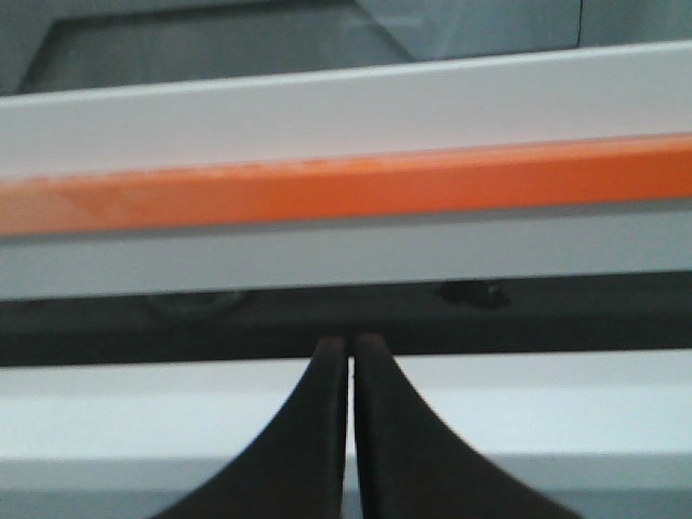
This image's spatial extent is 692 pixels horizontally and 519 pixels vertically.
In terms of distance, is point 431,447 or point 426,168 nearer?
point 431,447

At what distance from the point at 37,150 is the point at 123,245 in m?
0.06

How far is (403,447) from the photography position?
2.90 inches

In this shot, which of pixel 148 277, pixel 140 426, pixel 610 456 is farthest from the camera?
pixel 148 277

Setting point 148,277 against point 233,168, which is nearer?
point 233,168

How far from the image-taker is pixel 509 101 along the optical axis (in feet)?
0.76

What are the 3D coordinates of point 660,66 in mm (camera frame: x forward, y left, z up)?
(214, -126, 70)

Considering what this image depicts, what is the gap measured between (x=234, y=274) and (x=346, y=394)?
179mm

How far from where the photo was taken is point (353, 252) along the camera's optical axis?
25.7 cm

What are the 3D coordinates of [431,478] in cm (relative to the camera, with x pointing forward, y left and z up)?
(6.6, -1.1, -2.9)

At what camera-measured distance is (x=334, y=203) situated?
238 mm

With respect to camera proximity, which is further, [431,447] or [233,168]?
[233,168]

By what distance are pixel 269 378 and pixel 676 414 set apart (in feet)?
0.58

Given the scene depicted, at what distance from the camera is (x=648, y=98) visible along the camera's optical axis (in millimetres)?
220

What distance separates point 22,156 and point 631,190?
0.28 m

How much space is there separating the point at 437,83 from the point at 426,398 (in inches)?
5.48

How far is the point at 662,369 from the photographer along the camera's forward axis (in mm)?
246

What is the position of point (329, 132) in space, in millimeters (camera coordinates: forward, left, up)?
(247, 7, 51)

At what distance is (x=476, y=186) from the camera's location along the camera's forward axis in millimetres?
228

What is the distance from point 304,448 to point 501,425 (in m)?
0.17

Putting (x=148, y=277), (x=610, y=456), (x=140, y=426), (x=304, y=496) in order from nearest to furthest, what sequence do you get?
(x=304, y=496) → (x=610, y=456) → (x=140, y=426) → (x=148, y=277)

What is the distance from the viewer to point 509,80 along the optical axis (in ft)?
0.75

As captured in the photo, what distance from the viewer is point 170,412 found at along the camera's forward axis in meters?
0.24
